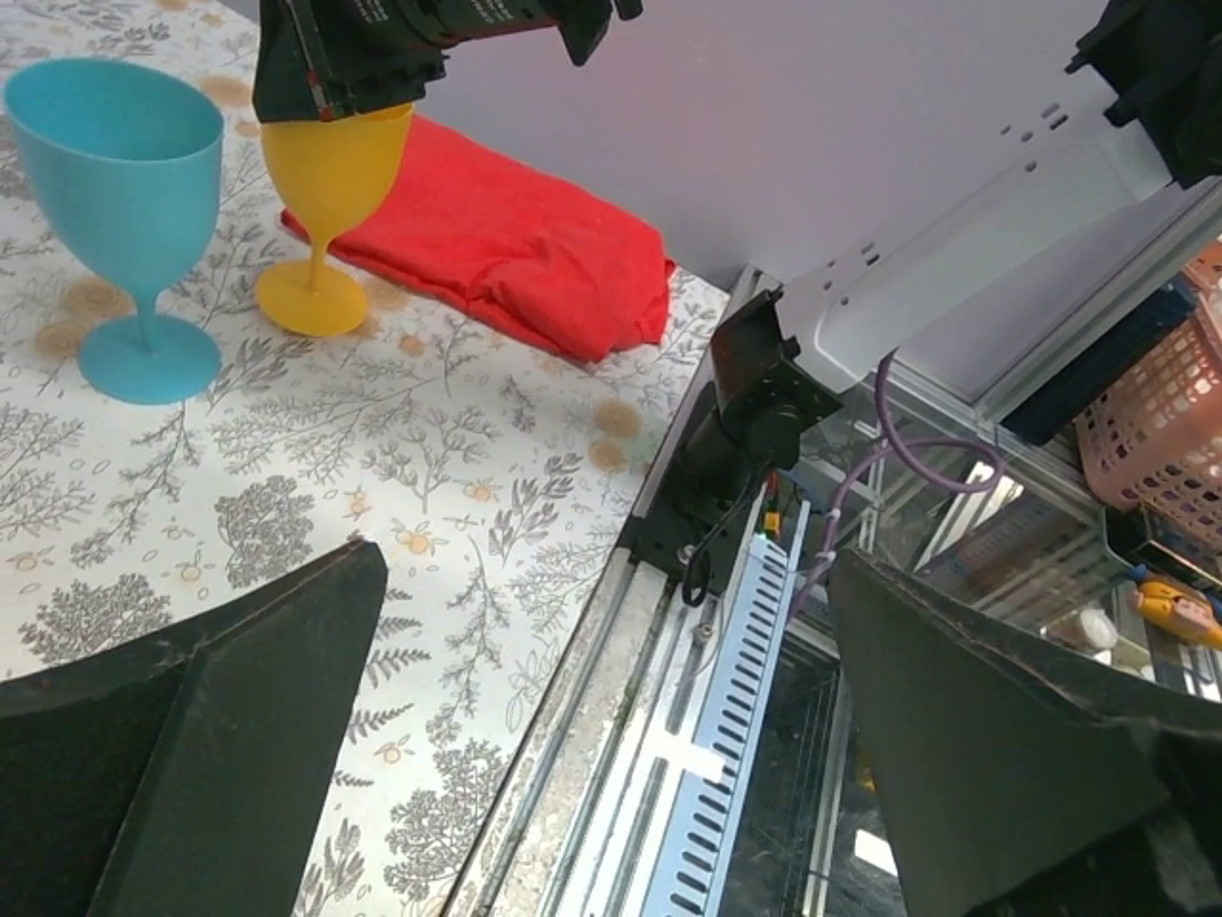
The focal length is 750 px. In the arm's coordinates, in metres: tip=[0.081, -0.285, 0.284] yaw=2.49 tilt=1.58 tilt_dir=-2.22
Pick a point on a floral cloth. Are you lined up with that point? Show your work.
Floral cloth: at (489, 459)
Going straight down, the gripper lands at: (388, 865)
Offset right in the image ~ 0.021 m
Offset up in the image ~ 0.253 m
Image right, in the arm's axes = (cos(yaw), sin(yaw)) = (cos(2.49), sin(2.49)) = (-0.795, 0.606)
Image up, in the arm's axes = (-sin(yaw), cos(yaw)) = (-0.606, -0.795)
Move = offset right * image right + offset up * image up = 0.021 * (-0.795, 0.606) + 0.253 * (-0.606, -0.795) = (-0.170, -0.188) m
Target = tip + move = (0.081, -0.285) + (-0.170, -0.188) = (-0.089, -0.473) m
Length of the move = sqrt((-0.170)**2 + (-0.188)**2) = 0.253 m
Lined up (within 0.02 m)? 0.253 >= 0.02, so no
